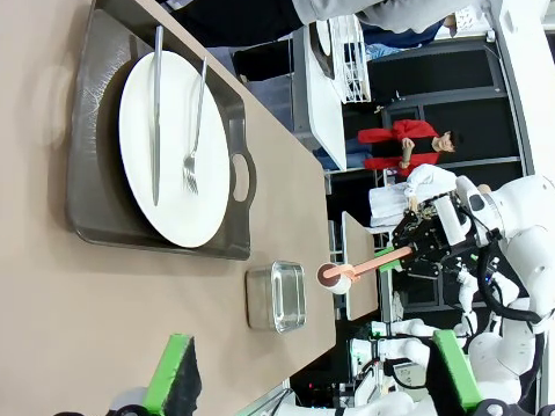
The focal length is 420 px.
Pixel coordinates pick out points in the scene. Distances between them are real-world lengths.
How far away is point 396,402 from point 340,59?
4.805 ft

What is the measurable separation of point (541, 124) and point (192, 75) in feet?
14.207

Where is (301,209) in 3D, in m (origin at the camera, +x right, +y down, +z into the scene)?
(0.063, 0.003, 1.095)

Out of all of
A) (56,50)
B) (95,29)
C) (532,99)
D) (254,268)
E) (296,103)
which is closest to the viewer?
(56,50)

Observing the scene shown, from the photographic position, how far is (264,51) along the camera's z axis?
9.379ft

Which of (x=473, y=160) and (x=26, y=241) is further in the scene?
(x=473, y=160)

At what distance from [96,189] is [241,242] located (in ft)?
1.039

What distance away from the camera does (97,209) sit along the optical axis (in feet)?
1.325

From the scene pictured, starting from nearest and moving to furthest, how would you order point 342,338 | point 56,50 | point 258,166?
1. point 56,50
2. point 258,166
3. point 342,338

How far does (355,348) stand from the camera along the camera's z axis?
210.9 cm

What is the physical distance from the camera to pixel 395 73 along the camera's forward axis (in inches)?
184.01

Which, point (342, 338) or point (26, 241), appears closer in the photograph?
point (26, 241)

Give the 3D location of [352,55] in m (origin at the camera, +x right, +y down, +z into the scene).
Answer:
(0.373, -0.781, 2.027)

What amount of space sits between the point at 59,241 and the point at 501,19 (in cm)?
503.5

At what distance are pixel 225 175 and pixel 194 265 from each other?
0.496ft

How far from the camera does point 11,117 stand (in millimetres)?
307

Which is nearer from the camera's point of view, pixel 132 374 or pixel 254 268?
pixel 132 374

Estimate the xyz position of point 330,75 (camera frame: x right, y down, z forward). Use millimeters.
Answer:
(213, -544, 1667)

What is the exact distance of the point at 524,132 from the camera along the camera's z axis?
152.03 inches

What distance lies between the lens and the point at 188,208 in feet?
1.784

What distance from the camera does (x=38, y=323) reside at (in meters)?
0.314

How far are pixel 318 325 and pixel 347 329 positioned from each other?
3.480 feet

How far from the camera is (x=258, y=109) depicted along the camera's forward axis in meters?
0.875
